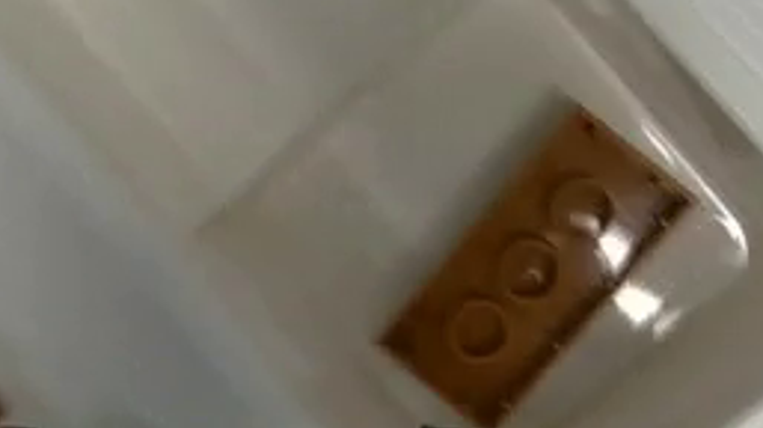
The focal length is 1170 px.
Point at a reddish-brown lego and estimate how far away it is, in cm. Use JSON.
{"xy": [565, 230], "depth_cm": 23.7}
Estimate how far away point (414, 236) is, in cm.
25.3
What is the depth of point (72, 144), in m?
0.273
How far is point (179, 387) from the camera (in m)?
0.271
